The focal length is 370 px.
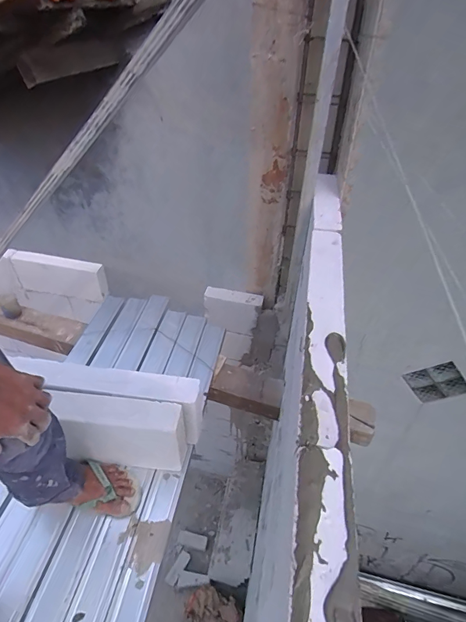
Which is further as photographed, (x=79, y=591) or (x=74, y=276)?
(x=74, y=276)

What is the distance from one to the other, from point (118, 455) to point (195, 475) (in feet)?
6.347

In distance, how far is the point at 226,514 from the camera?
6.827 feet

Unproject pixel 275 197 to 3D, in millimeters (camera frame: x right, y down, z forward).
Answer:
(148, -393, 1292)

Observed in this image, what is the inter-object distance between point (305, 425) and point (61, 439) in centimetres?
47.0

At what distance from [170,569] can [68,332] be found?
177.3cm

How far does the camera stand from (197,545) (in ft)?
7.641

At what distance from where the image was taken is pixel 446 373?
2288 millimetres

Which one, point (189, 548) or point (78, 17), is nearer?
point (78, 17)

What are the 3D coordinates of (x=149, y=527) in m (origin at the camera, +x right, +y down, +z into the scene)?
(-0.188, 0.488, 0.840)

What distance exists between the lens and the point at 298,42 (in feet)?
3.103

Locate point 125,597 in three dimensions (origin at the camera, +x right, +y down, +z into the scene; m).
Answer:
(-0.215, 0.575, 0.747)

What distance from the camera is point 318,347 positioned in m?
0.638

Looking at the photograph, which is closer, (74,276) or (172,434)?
(172,434)

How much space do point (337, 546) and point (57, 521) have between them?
714 mm

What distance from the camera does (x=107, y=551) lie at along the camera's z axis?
2.640 ft

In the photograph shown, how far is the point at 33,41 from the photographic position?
1375mm

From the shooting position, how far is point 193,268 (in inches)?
85.40

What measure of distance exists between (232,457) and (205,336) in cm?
140.1

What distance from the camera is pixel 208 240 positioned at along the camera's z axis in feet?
6.443

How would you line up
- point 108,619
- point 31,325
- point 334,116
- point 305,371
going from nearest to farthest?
point 305,371 → point 108,619 → point 334,116 → point 31,325

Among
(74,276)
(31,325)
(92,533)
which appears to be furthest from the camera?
(74,276)

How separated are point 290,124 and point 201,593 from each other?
244.4 centimetres
